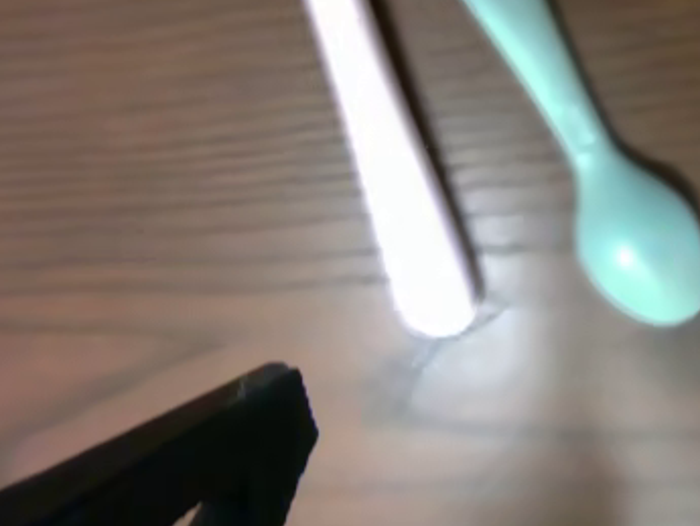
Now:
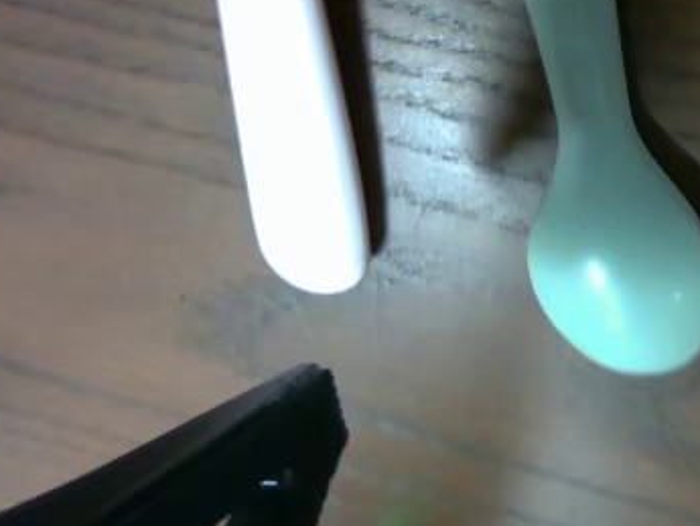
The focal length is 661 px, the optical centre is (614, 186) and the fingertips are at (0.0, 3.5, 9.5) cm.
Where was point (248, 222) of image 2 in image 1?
[394, 306]
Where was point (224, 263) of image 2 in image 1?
[382, 344]
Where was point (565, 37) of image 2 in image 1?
[558, 108]
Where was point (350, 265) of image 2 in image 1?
[466, 306]
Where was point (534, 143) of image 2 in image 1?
[561, 184]
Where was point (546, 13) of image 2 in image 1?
[541, 95]
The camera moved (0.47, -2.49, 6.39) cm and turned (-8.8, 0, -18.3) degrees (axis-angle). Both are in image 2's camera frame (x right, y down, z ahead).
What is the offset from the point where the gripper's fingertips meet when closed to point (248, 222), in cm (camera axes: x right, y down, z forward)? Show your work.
In image 1: (394, 306)
Lens distortion: small
With the camera's turn undone = (394, 306) rotated by (8.8, 0, 18.3) degrees = (385, 131)
Disparity in x = 385 - 248 = 137 px
Pixels from centre = 385 - 614 = -229 px
Depth = (focal length * move right - pixels from centre * move ahead) / disparity = (661 * 0.47 - (-229) * 6.39) / 137 = (310.67 - (-1463.31)) / 137 = 1773.98 / 137 = 12.9 cm
Right of the camera = (x - centre x) * depth / focal length = (248 - 614) * 12.9 / 661 = -7.1 cm
Down from the camera = (y - centre y) * depth / focal length = (222 - 186) * 12.9 / 661 = 0.7 cm
From the fingertips = (right, down, depth) - fingertips = (-7.1, 0.7, 12.9) - (0.0, 3.5, 9.5) = (-7.1, -2.8, 3.4) cm
Between the fingers? no
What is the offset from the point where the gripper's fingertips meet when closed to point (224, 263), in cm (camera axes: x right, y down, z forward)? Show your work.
In image 1: (382, 344)
Lens distortion: small
With the camera's turn undone = (382, 344) rotated by (8.8, 0, 18.3) degrees = (364, 163)
Disparity in x = 364 - 224 = 140 px
Pixels from centre = 364 - 614 = -250 px
Depth = (focal length * move right - pixels from centre * move ahead) / disparity = (661 * 0.47 - (-250) * 6.39) / 140 = (310.67 - (-1597.5)) / 140 = 1908.17 / 140 = 13.6 cm
Right of the camera = (x - centre x) * depth / focal length = (224 - 614) * 13.6 / 661 = -8.0 cm
Down from the camera = (y - centre y) * depth / focal length = (263 - 186) * 13.6 / 661 = 1.6 cm
From the fingertips = (right, down, depth) - fingertips = (-8.0, 1.6, 13.6) - (0.0, 3.5, 9.5) = (-8.0, -1.9, 4.1) cm
Between the fingers? no
